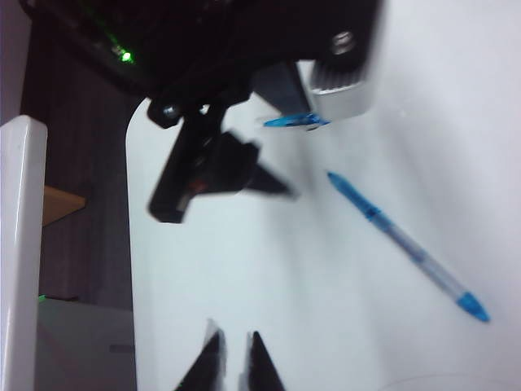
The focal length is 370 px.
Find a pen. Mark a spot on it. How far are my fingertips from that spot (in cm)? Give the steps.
Where the fingertips would meet: pixel (230, 338), depth ≈ 9.6 cm
Pen: pixel (422, 260), depth ≈ 23.6 cm
Ahead = object depth - fingertip depth = 23.6 - 9.6 = 14.0 cm
Right of the fingertips ≈ 10.9 cm
Down from the fingertips ≈ 0.5 cm
Straight-line distance = √(ahead² + right² + down²) = √(14.0² + 10.9² + 0.5²) = 17.7 cm
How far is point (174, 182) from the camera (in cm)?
17.1
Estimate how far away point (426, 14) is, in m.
0.29
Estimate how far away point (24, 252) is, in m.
0.34
